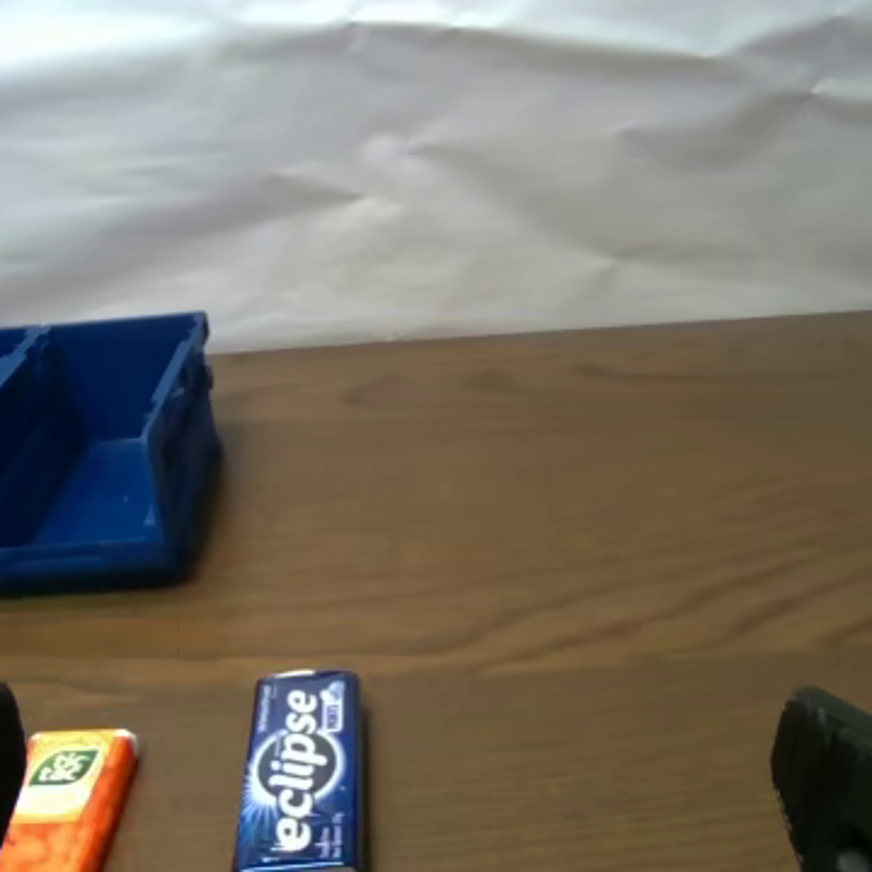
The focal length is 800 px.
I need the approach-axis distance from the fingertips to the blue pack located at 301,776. 4.1in
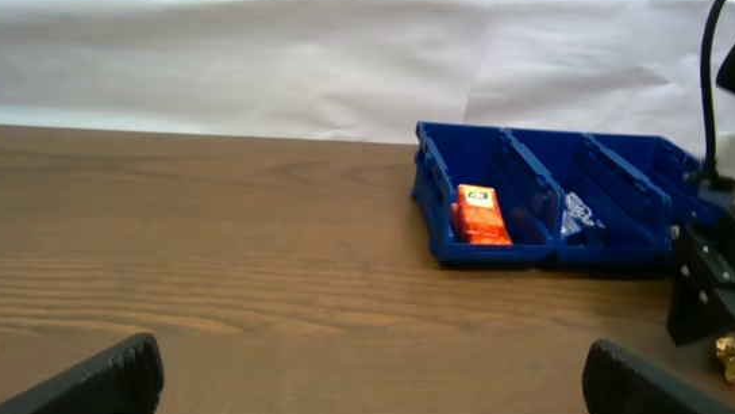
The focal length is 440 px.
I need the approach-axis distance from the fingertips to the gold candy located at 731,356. 7.2in
